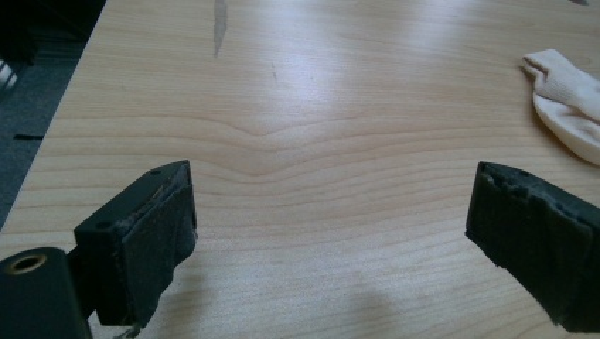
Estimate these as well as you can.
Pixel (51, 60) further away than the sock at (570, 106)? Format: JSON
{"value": true}
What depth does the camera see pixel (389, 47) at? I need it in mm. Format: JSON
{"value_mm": 235}
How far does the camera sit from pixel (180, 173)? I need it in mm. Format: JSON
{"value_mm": 85}
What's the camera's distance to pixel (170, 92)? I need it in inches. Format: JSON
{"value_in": 6.3}
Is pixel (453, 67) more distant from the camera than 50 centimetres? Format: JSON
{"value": false}
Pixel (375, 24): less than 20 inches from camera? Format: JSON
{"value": true}
